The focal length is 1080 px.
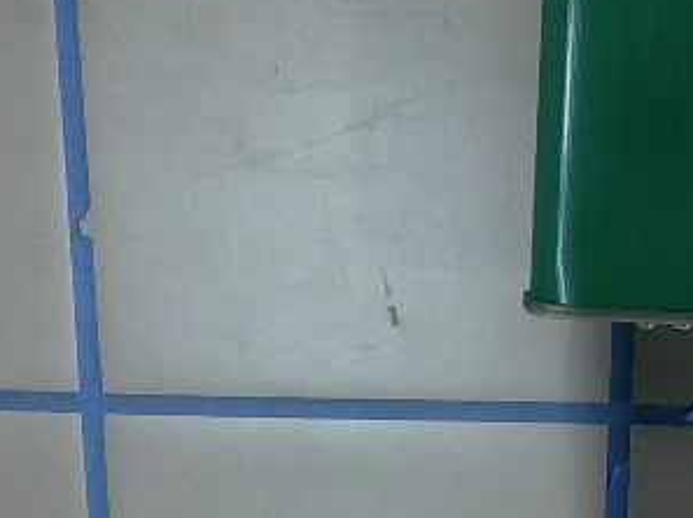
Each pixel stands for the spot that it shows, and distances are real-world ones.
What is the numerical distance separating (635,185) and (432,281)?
123 mm

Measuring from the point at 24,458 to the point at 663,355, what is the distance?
0.976 feet

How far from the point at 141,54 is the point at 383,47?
0.340 feet

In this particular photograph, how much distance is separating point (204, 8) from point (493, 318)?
0.182 metres

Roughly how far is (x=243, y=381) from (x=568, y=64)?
0.218 meters

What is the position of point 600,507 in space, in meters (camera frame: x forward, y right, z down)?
(0.492, 0.116, 0.114)

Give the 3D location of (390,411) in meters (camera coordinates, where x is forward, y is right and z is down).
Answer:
(0.498, 0.020, 0.069)

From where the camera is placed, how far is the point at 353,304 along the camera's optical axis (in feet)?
1.599

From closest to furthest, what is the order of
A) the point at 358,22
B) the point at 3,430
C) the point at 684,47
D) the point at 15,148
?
the point at 684,47, the point at 358,22, the point at 15,148, the point at 3,430

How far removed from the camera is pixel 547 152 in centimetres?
38.6

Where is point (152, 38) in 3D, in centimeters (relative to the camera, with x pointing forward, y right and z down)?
(47.2, -8.1, -9.4)

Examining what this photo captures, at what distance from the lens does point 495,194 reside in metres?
0.464

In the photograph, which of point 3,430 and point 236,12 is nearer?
point 236,12

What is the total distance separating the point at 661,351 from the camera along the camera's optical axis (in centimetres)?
46.9

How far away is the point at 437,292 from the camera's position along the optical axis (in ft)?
1.573

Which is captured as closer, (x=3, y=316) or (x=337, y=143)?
(x=337, y=143)

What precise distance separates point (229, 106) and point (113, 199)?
68mm

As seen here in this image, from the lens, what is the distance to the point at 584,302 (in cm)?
39.2

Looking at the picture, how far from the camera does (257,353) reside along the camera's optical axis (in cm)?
50.1

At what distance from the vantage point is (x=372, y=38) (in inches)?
17.94

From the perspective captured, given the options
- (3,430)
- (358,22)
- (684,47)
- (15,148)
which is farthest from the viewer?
(3,430)

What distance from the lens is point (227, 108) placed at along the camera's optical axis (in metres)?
0.474
